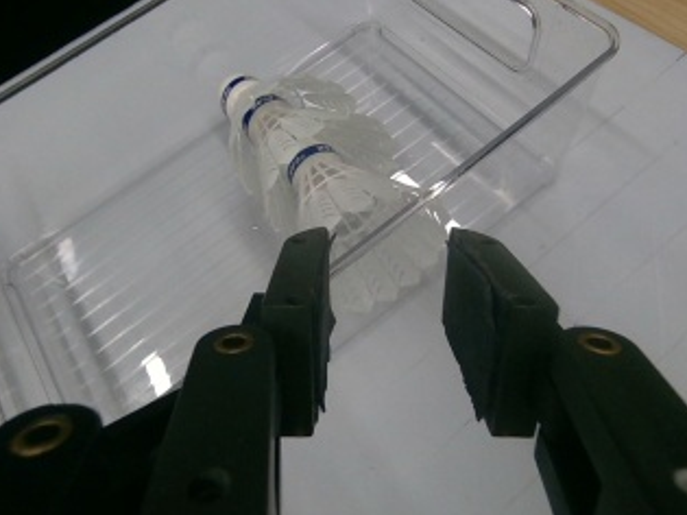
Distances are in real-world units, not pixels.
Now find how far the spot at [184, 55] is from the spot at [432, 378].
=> 25.2 centimeters
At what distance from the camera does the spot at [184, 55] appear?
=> The spot at [184, 55] sits about 30.4 centimeters away.
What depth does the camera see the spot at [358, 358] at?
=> Somewhere near 20.4 centimeters.
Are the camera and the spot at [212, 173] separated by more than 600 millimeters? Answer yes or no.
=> No.
